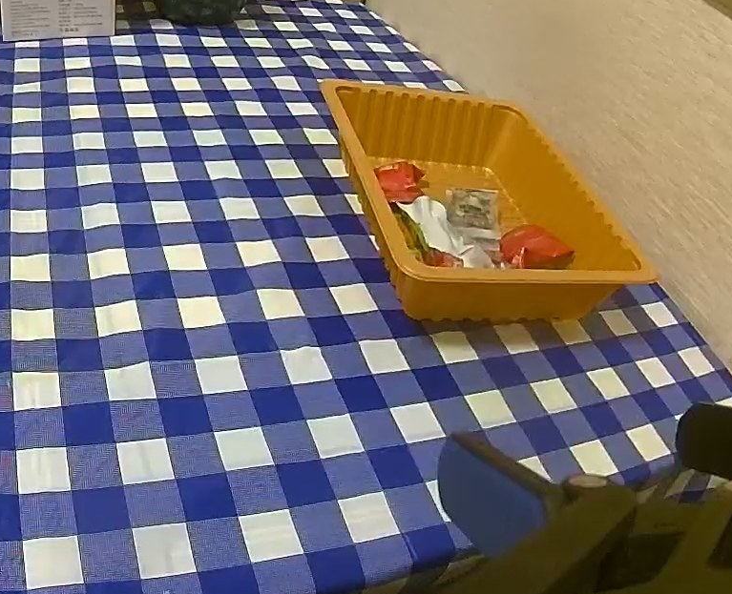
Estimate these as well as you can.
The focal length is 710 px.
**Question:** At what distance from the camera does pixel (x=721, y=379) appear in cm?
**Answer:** Estimated at 54.1 centimetres.

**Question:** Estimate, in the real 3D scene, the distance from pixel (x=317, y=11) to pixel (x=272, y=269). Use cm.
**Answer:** Somewhere around 57.2 centimetres.

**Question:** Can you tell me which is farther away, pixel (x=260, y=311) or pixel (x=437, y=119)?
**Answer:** It would be pixel (x=437, y=119).

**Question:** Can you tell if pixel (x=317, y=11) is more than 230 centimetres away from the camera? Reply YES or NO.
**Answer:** NO

